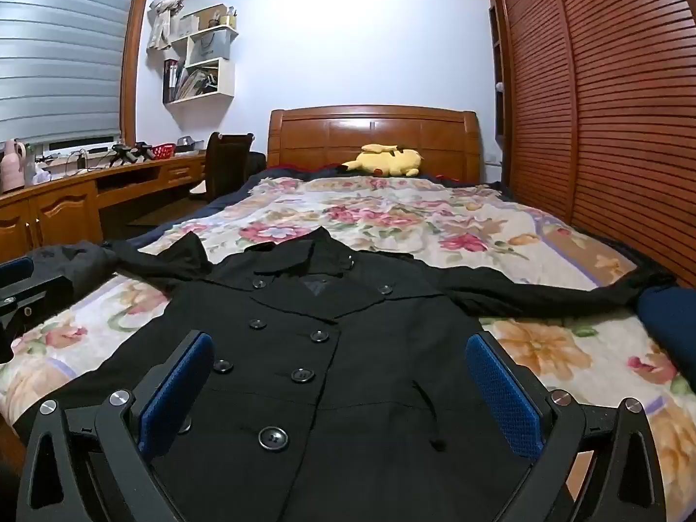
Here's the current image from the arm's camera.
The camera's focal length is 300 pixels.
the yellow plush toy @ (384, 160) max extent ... 1.2 ft
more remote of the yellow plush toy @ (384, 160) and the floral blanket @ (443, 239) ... The yellow plush toy
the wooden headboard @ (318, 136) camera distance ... 6.2 ft
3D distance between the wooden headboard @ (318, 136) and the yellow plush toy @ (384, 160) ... 1.6 ft
